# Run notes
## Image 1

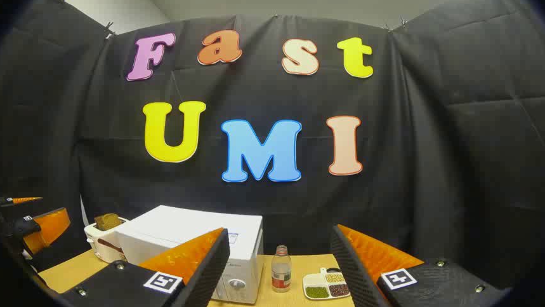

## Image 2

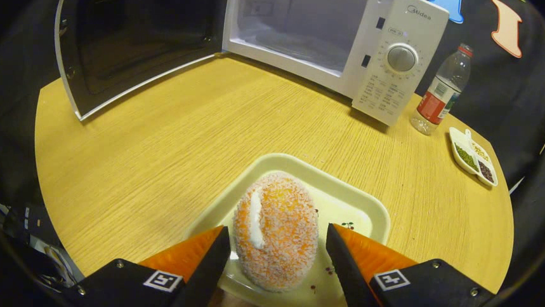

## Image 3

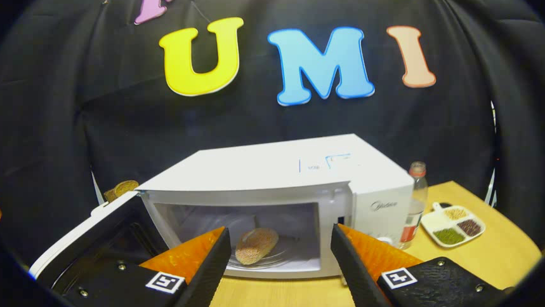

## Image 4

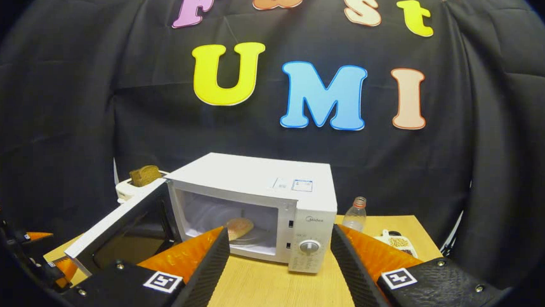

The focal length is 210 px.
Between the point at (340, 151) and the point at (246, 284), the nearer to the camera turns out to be the point at (246, 284).
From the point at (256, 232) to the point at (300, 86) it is 24 in.
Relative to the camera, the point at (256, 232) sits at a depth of 21 in.
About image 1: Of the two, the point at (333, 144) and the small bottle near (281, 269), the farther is the point at (333, 144).
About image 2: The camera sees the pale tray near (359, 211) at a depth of 7 in.
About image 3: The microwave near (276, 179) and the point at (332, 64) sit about 21 in from each other.
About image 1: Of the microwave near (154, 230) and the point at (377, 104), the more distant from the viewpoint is the point at (377, 104).
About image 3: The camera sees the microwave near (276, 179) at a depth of 11 in.
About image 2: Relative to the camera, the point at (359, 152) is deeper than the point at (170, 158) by 2 in.
